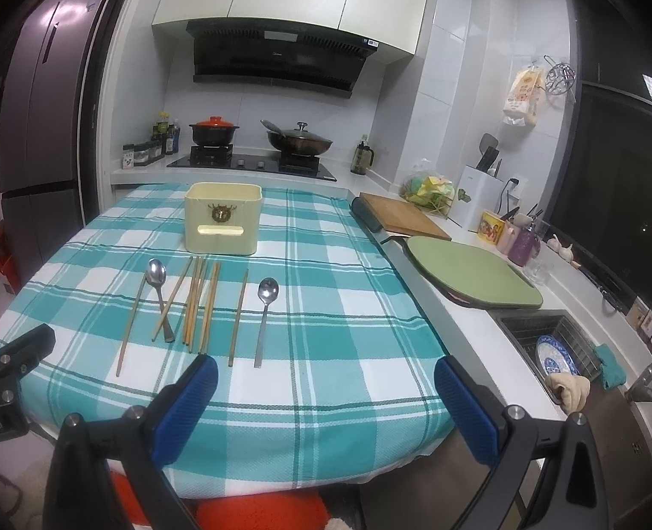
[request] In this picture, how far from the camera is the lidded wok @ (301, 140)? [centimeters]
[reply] 106.2
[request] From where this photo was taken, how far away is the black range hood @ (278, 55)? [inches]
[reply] 39.0
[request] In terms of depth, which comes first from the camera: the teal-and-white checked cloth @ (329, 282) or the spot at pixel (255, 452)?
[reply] spot at pixel (255, 452)
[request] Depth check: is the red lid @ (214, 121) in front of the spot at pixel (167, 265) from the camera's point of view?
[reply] No.
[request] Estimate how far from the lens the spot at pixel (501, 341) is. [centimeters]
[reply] 35.5
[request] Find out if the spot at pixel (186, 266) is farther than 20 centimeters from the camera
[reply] Yes.
